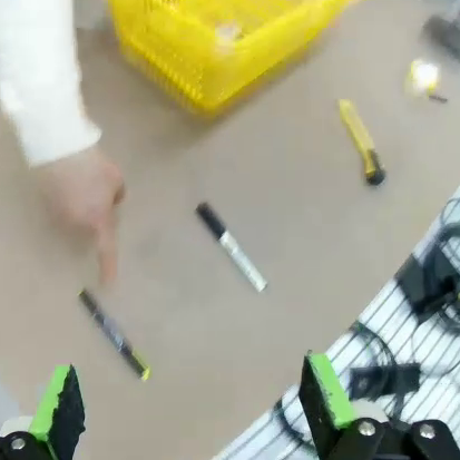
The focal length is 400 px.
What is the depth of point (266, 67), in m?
0.53
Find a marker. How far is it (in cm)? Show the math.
Position in the image: (207, 214)
Edge pixels: (199, 204), (263, 288)
Apparent span = √((263 - 199)² + (288 - 204)²) = 106 px
True span ≈ 13.5 cm
Depth = focal length × true span / apparent span = 400 × 13.5 / 106 = 50.9 cm
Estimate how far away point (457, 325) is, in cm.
64.0
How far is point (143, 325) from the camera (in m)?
0.48
